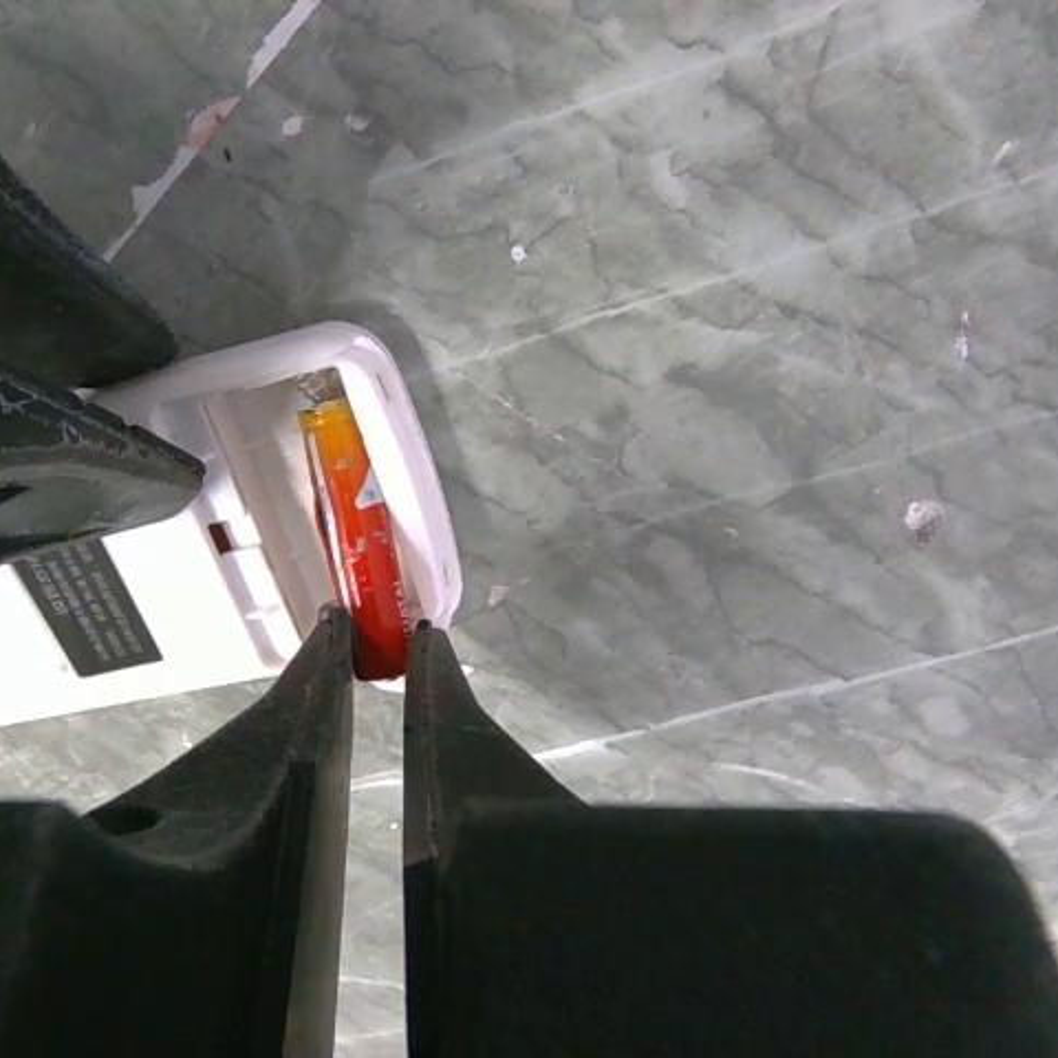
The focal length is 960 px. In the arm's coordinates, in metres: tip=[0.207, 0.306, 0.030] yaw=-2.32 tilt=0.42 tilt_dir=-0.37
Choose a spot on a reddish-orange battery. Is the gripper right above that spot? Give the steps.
Reddish-orange battery: pixel (353, 516)
Spot straight below the gripper: (407, 576)
Gap right in the image ≈ -0.005 m
Gap up in the image ≈ 0.020 m
Image right, in the arm's axes = (cos(yaw), sin(yaw)) = (cos(-2.32), sin(-2.32)) = (-0.681, -0.732)
Image up, in the arm's axes = (-sin(yaw), cos(yaw)) = (0.732, -0.681)
Move = gap right * image right + gap up * image up = -0.005 * (-0.681, -0.732) + 0.020 * (0.732, -0.681) = (0.018, -0.010) m
Goal = tip + move = (0.207, 0.306) + (0.018, -0.010) = (0.225, 0.296) m
Length of the move = sqrt(0.018^2 + (-0.010)^2) = 0.021 m
Lined up (within 0.02 m)? 0.021 >= 0.02, so no
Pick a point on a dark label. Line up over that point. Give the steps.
Dark label: pixel (69, 574)
Spot straight below the gripper: (407, 576)
Gap right in the image ≈ -0.052 m
Gap up in the image ≈ 0.006 m
Image right, in the arm's axes = (cos(yaw), sin(yaw)) = (cos(-2.32), sin(-2.32)) = (-0.681, -0.732)
Image up, in the arm's axes = (-sin(yaw), cos(yaw)) = (0.732, -0.681)
Move = gap right * image right + gap up * image up = -0.052 * (-0.681, -0.732) + 0.006 * (0.732, -0.681) = (0.040, 0.034) m
Goal = tip + move = (0.207, 0.306) + (0.040, 0.034) = (0.247, 0.340) m
Length of the move = sqrt(0.040^2 + 0.034^2) = 0.052 m
Lined up before moving (within 0.02 m)? 0.052 >= 0.02, so no
